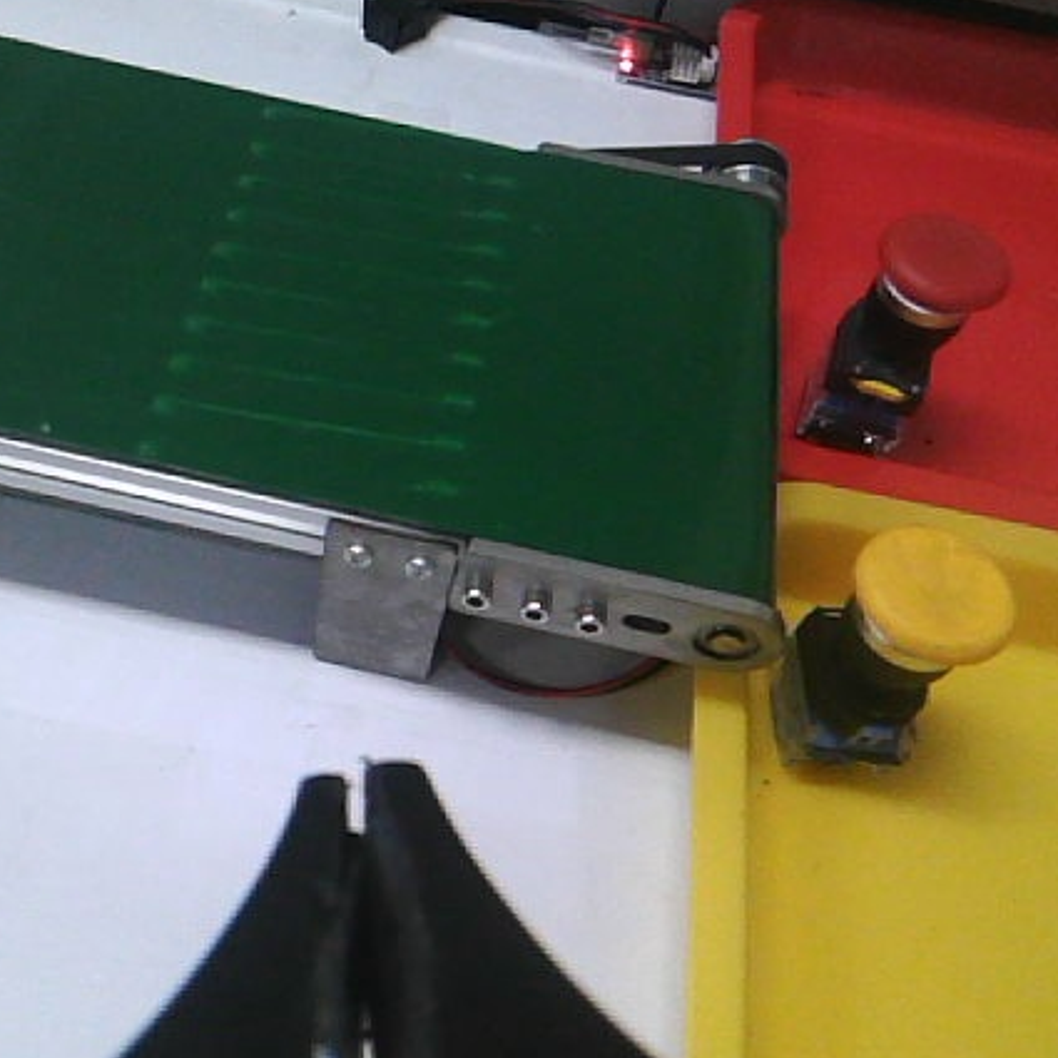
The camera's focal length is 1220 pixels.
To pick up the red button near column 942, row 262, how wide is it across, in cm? Around 3.7 cm, I'd say.
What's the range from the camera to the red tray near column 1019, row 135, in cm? 51.5 cm from the camera.
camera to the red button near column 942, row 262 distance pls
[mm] 361 mm, roughly.
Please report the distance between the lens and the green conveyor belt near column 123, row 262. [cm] The camera is 34.3 cm from the green conveyor belt near column 123, row 262.
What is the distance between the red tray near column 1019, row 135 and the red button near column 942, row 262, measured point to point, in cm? Around 20.6 cm.
